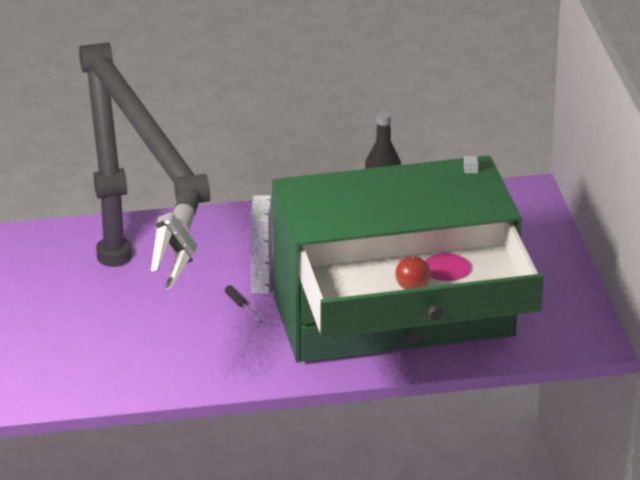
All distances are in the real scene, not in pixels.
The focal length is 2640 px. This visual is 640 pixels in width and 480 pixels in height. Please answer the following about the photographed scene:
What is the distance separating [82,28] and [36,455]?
2.078 metres

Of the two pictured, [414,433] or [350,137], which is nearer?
[414,433]

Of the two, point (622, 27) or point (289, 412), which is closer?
point (289, 412)

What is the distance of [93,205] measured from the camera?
7.042m

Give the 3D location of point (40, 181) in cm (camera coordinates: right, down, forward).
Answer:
(-75.7, -15.9, 714.4)

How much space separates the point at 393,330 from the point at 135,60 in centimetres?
263.7

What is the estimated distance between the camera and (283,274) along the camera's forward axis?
5300 millimetres

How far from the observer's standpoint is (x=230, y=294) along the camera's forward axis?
5447 millimetres

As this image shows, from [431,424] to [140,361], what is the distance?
1.156m

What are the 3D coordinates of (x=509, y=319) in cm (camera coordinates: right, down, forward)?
(38.1, 16.0, 530.5)

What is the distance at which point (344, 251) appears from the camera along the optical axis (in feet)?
17.074

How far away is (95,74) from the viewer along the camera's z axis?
5409 millimetres

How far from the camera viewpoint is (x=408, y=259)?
16.774 ft

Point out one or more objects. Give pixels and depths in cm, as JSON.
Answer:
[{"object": "coaster", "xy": [448, 266], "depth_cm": 520.0}]

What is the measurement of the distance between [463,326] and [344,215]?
1.114 ft

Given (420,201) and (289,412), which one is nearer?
(420,201)

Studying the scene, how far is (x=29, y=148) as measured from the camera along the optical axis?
7289 mm

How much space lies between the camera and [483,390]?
6341 mm
